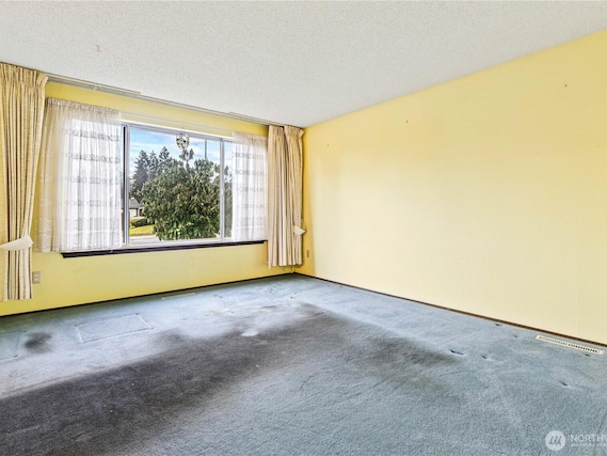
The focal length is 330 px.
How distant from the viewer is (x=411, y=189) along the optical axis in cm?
404

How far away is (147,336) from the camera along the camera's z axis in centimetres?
293

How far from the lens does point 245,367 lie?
2.36 m

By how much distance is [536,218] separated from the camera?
3.04 meters

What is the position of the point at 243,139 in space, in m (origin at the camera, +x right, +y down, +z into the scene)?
(-0.92, -1.36, 5.08)

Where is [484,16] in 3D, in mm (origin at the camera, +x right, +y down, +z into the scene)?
(1327, -1545, 2429)

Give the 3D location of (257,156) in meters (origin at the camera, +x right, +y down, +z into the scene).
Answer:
(-0.72, -1.13, 5.22)

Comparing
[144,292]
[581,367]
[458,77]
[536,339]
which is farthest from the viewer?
[144,292]

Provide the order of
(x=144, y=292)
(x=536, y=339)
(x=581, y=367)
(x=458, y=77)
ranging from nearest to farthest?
(x=581, y=367) → (x=536, y=339) → (x=458, y=77) → (x=144, y=292)

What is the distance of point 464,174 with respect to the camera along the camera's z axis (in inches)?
139

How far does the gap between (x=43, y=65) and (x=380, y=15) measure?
3167 millimetres

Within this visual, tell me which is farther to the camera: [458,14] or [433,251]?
[433,251]

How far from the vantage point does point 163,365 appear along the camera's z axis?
7.86 feet

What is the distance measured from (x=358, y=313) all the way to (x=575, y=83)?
2.84 metres

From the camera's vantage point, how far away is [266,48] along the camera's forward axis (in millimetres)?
2866

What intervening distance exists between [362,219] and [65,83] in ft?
12.7

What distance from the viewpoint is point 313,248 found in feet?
18.1

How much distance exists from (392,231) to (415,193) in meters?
0.57

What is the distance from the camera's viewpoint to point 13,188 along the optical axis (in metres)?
3.19

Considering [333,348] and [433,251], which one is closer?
[333,348]

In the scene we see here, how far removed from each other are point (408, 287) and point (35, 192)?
431 centimetres

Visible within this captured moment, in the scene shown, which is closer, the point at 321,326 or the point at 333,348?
the point at 333,348

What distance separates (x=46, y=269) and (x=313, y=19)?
12.1 ft
